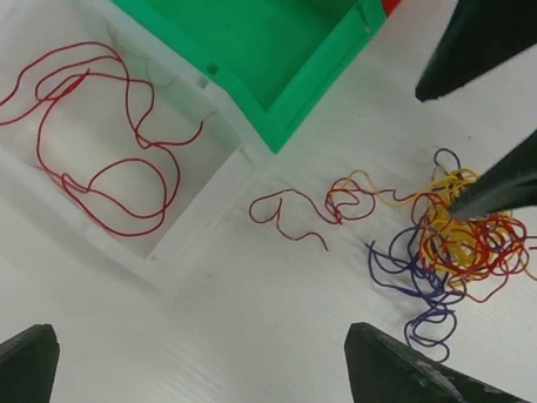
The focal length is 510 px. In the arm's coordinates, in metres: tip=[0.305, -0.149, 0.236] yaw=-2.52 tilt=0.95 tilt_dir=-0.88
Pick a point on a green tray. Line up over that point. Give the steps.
Green tray: at (273, 38)
Spot straight below the gripper: (232, 312)
Error right in the image ≈ 0.033 m
Error up in the image ≈ 0.203 m
Image right, in the arm's axes = (cos(yaw), sin(yaw)) = (cos(-2.52), sin(-2.52)) = (-0.813, -0.582)
Image up, in the arm's axes = (-sin(yaw), cos(yaw)) = (0.582, -0.813)
Move = error right · image right + error up · image up = 0.033 · (-0.813, -0.582) + 0.203 · (0.582, -0.813) = (0.091, -0.184) m
Goal = tip + move = (0.305, -0.149) + (0.091, -0.184) = (0.396, -0.333) m
Distance to move = √(0.091² + (-0.184)²) = 0.205 m
Lined up already (within 0.02 m)? 0.205 ≥ 0.02, so no
